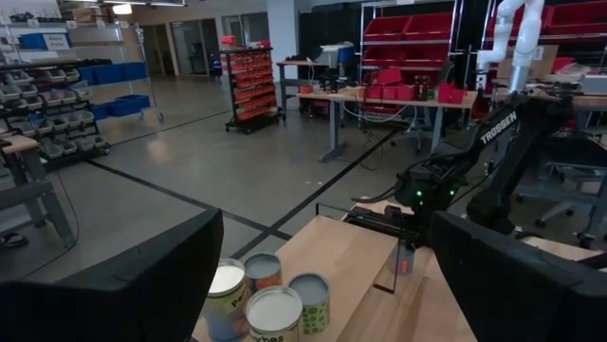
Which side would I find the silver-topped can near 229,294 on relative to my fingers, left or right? Left
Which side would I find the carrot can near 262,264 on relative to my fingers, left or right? Left
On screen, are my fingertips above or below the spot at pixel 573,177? Below
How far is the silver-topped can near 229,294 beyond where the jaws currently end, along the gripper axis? 22.1 centimeters
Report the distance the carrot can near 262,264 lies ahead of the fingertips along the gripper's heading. 32.5 centimeters
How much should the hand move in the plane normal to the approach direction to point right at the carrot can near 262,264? Left: 8.2 centimeters and down: 25.4 centimeters
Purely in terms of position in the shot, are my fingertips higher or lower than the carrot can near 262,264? Higher
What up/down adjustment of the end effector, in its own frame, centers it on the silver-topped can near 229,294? Down: 22.5 centimeters
